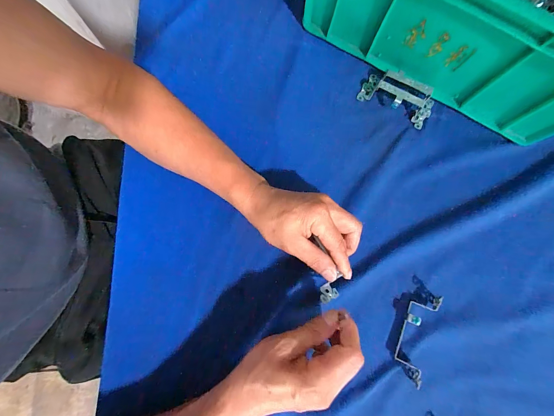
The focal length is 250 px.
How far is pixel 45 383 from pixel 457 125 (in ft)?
4.240

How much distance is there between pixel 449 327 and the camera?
31.9cm

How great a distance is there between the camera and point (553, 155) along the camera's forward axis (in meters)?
0.365

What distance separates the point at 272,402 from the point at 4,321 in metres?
0.256

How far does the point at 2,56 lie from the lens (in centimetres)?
19.5

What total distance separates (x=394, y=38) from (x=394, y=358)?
0.422 m

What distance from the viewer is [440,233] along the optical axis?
0.339 metres

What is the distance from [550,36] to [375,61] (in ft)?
0.632

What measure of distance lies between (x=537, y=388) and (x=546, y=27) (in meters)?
0.404

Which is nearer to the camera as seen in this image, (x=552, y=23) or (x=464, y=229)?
(x=552, y=23)

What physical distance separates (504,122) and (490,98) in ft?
0.152

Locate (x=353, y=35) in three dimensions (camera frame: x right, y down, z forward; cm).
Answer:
(11.4, -25.6, 37.4)

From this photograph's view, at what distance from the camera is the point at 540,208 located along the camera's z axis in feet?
1.147

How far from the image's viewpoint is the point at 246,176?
0.983ft

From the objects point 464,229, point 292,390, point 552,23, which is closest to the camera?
point 292,390

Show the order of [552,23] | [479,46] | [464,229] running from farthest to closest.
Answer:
[464,229], [479,46], [552,23]

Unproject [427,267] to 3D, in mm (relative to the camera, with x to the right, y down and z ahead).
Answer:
(199, 78, 333)

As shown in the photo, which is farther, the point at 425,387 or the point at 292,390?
the point at 425,387

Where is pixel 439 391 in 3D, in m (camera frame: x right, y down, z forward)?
(0.196, 0.221, 0.304)

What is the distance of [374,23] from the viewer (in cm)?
34.3

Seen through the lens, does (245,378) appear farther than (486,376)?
No

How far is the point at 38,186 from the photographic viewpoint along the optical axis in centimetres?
25.6

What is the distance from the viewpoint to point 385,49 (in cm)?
36.7
